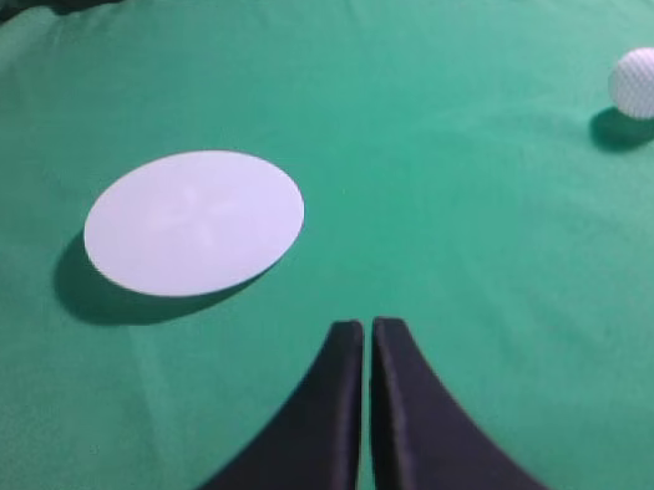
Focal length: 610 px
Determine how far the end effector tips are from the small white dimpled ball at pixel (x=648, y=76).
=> ~290mm
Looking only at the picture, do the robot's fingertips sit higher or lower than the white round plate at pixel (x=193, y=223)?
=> lower
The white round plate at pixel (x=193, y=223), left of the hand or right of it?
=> left
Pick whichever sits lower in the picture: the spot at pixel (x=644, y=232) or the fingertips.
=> the fingertips
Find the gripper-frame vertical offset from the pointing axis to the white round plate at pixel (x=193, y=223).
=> 57mm down
